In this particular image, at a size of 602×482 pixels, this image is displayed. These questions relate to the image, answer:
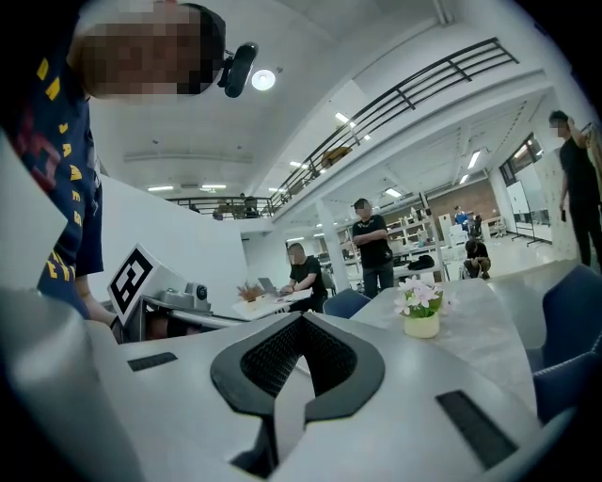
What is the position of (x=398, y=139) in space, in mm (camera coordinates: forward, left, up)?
(1754, -1573, 1743)

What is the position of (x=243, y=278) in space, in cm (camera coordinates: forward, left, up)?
(288.6, 127.0, -69.1)

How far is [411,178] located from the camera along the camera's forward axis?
3428 mm

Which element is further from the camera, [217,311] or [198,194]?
[198,194]

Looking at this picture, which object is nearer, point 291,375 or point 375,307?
point 291,375

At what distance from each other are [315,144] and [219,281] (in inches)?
237.86

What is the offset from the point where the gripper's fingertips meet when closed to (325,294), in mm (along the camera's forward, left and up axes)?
(1633, -304, -558)

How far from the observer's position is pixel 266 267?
5851 millimetres

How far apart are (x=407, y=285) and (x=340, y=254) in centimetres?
279.9

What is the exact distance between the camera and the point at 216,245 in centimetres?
268.0

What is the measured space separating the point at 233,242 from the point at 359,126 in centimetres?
374.0

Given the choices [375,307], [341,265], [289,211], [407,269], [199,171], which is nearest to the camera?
[375,307]

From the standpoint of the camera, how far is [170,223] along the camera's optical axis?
2129mm

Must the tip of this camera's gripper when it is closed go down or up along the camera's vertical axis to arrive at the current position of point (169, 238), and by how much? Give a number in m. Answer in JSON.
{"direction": "up", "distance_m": 0.190}

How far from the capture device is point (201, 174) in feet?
18.164

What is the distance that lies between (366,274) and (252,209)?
4.926 metres

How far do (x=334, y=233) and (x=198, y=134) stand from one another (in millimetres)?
5911

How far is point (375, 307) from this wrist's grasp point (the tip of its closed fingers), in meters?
0.778

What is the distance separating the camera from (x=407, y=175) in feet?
10.680

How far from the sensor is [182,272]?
2.135 meters

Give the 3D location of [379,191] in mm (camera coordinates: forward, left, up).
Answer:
(4076, -2468, 1743)

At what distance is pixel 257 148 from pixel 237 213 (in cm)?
304.8

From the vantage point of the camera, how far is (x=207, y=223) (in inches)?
103.80

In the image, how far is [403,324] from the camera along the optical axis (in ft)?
1.520

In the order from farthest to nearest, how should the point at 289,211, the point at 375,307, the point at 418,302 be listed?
the point at 289,211, the point at 375,307, the point at 418,302

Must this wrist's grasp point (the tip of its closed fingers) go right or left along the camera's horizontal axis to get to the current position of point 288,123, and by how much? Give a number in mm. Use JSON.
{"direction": "left", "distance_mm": 436}

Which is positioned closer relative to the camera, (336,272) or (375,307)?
(375,307)
